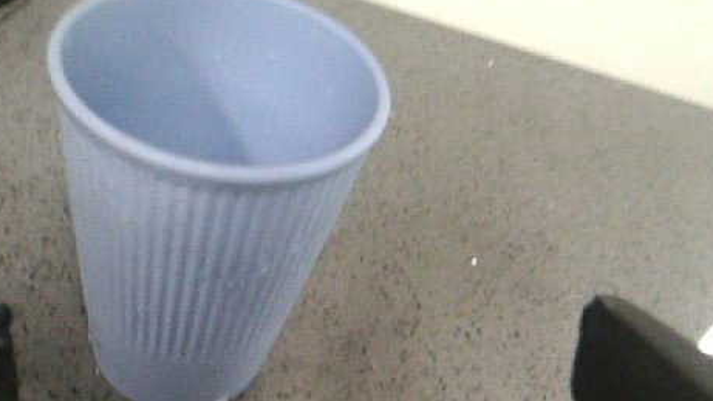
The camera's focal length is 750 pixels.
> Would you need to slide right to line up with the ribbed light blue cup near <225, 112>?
Nope
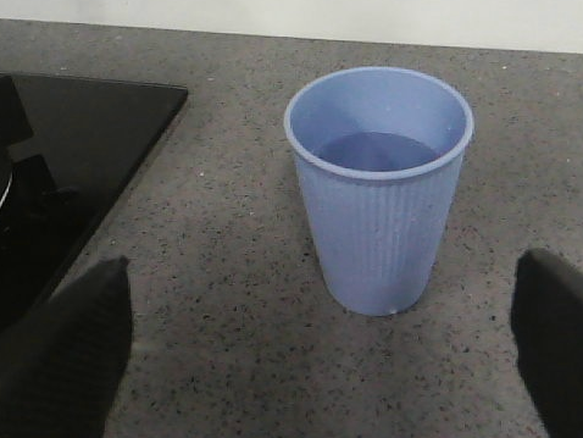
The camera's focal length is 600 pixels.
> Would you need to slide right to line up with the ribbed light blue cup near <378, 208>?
Yep
